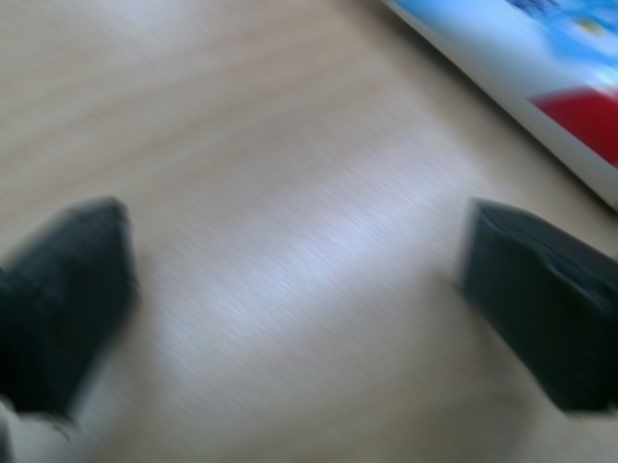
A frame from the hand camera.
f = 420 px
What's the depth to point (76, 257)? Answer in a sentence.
It's about 6.8 centimetres away.
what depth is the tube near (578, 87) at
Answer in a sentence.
The camera is 10.9 centimetres from the tube near (578, 87).
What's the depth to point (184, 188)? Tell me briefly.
Somewhere near 11.2 centimetres.
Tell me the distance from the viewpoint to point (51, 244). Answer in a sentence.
The depth is 6.8 centimetres.
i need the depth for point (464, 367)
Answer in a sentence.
Point (464, 367) sits about 10.1 centimetres away.
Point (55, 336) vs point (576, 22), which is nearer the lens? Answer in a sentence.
Point (55, 336) is the nearer one.
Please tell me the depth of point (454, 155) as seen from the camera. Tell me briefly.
Close to 12.6 centimetres.
